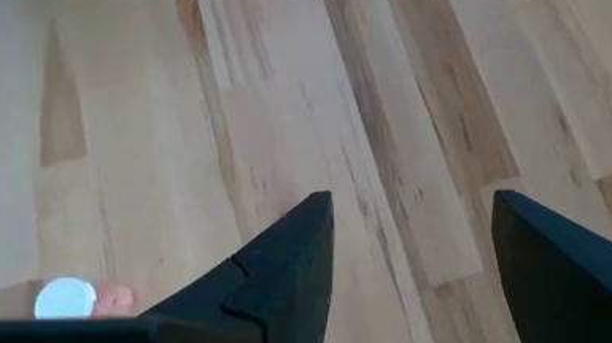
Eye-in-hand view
How far ahead of your fingertips is the white cap @ [67, 297], counting only the way the gripper faces? Approximately 0.112 m
How far up or down in the gripper frame must the TCP shift to be aligned with the white cap @ [67, 297]? 0.116 m down
Find the left/right offset of the white cap @ [67, 297] relative to the tips of the gripper. 0.163 m left
